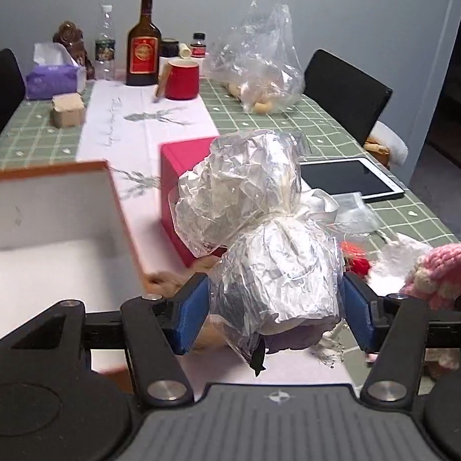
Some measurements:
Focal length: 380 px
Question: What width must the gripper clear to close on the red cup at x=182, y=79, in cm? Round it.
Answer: 8 cm or so.

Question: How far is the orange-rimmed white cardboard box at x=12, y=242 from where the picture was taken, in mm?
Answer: Depth: 398 mm.

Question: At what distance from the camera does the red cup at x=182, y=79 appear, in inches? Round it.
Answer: Roughly 35 in.

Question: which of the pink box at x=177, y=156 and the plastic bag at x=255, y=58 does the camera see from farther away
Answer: The plastic bag sits farther back.

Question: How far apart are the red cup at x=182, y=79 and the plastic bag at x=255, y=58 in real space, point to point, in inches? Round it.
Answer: 8 in or so.

